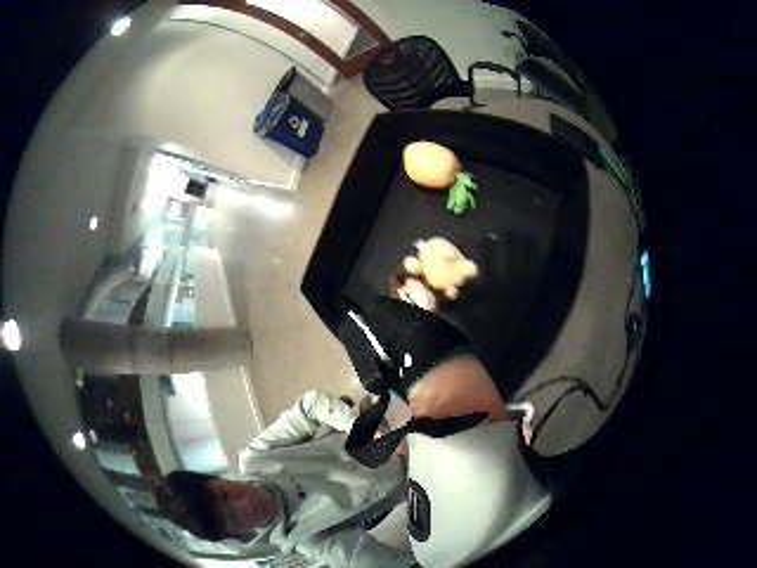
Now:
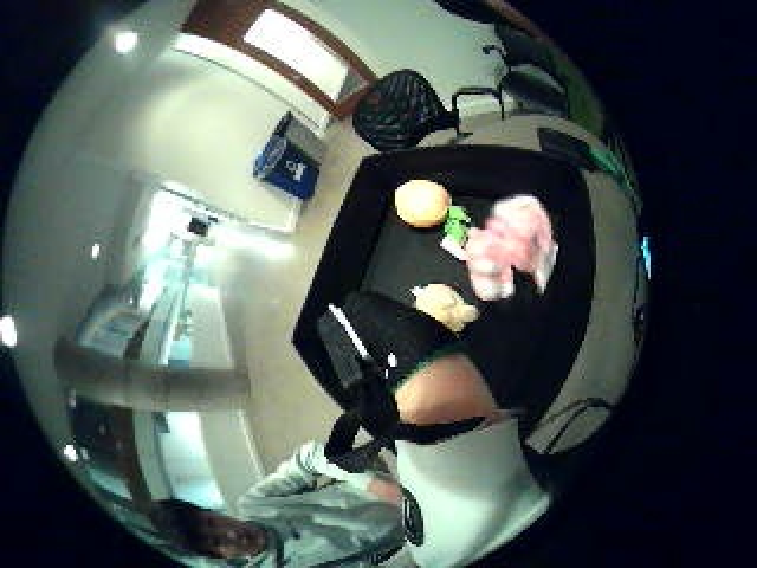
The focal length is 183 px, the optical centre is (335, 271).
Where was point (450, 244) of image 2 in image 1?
[456, 208]
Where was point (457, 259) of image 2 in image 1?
[462, 222]
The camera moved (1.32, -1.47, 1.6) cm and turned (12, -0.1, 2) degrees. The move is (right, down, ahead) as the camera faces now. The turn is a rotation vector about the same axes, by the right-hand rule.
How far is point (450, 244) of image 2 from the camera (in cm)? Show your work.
Match in image 1: (456, 208)
Lens distortion: too large to triangulate
Depth by eye ~ 27.0 cm
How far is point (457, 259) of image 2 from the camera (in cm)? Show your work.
Match in image 1: (462, 222)
Lens distortion: too large to triangulate
Depth by eye ~ 27.2 cm
